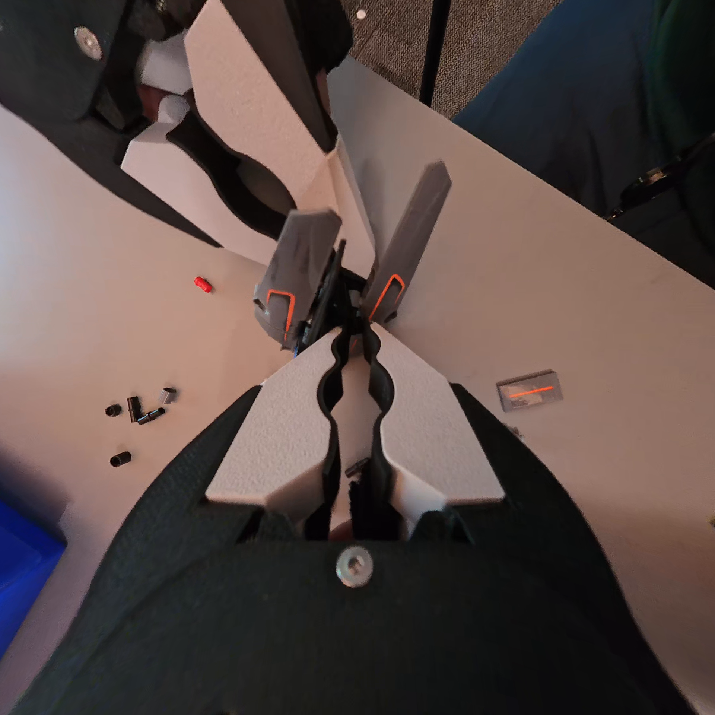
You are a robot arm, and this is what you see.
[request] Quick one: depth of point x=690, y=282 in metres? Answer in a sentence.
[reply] The z-distance from the camera to point x=690, y=282 is 0.163 meters.
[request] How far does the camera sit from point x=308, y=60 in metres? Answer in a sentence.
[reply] Point x=308, y=60 sits 0.079 meters from the camera.
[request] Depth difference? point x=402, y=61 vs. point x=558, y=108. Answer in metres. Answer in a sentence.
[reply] Taking point x=558, y=108 as the reference, point x=402, y=61 is farther away by 0.629 meters.
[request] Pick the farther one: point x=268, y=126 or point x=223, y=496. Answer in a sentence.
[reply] Comparing point x=268, y=126 with point x=223, y=496, the object at greater depth is point x=268, y=126.
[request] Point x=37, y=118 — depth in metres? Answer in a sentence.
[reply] The camera sees point x=37, y=118 at a depth of 0.094 meters.
